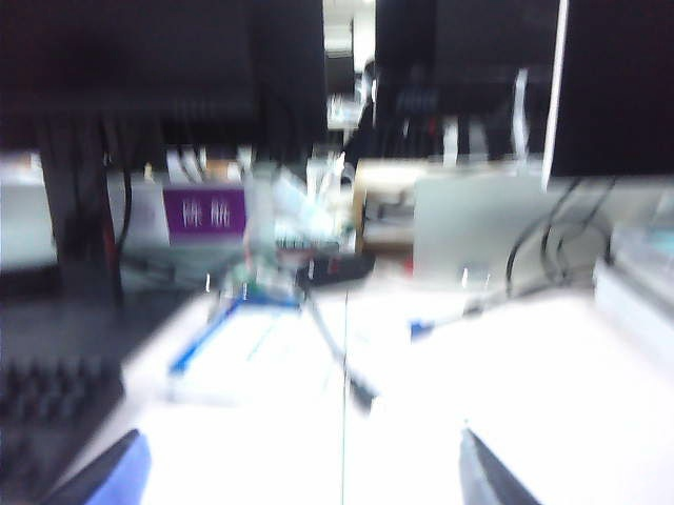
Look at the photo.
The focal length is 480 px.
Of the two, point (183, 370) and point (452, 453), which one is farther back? Point (183, 370)
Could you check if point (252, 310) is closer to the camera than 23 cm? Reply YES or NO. NO
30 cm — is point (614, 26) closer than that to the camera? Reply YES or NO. NO
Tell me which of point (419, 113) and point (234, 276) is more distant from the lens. Point (419, 113)
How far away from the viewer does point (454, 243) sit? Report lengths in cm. About 66.9 cm
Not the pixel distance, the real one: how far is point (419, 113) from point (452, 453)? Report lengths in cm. About 58.6 cm
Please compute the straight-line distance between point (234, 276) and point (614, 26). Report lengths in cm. About 52.2 cm
